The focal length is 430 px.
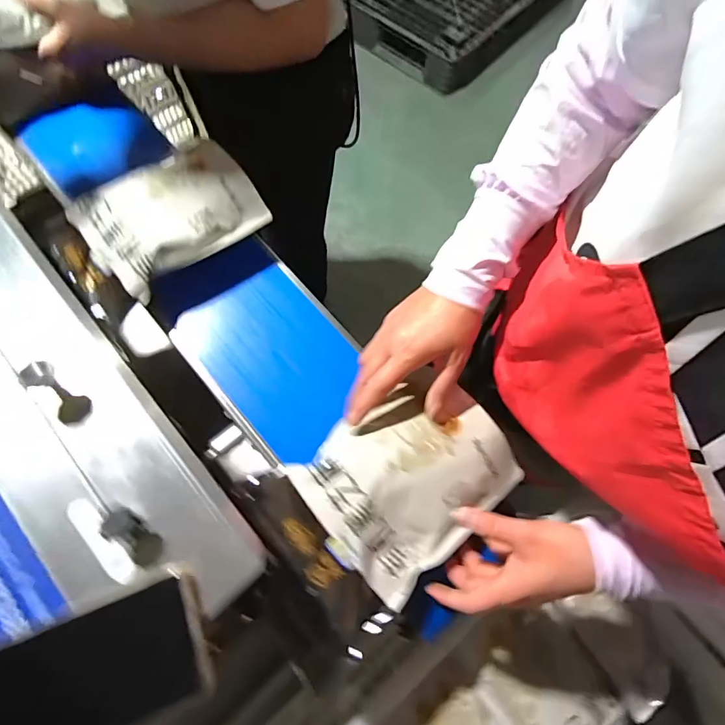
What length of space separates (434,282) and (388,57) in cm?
203.1

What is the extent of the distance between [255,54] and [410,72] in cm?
169.9

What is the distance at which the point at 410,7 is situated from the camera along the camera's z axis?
1930 millimetres

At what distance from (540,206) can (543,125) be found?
0.057 m

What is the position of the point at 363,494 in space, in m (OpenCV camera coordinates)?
(0.001, 0.111, 0.364)

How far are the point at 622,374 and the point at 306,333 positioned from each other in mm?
325

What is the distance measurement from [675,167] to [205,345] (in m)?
0.419

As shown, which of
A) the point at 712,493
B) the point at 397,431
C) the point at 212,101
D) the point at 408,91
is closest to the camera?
the point at 712,493

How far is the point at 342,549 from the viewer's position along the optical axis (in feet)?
1.172

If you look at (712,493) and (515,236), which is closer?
(712,493)

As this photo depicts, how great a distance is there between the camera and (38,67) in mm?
556

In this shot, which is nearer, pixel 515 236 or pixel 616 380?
pixel 616 380

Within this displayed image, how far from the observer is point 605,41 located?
11.06 inches

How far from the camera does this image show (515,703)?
452mm

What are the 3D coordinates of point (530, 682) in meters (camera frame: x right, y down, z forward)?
(0.177, 0.337, 0.456)

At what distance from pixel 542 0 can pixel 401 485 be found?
102.84 inches

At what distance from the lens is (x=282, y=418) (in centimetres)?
45.0

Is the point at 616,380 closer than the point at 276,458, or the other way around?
the point at 616,380

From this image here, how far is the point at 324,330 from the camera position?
19.08 inches

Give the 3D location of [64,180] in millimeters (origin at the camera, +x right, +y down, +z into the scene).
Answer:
(-357, -219, 519)

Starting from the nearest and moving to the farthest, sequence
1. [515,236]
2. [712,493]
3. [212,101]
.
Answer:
[712,493], [515,236], [212,101]

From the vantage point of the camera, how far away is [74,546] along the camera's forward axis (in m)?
0.283

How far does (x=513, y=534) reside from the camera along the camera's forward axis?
0.335 meters
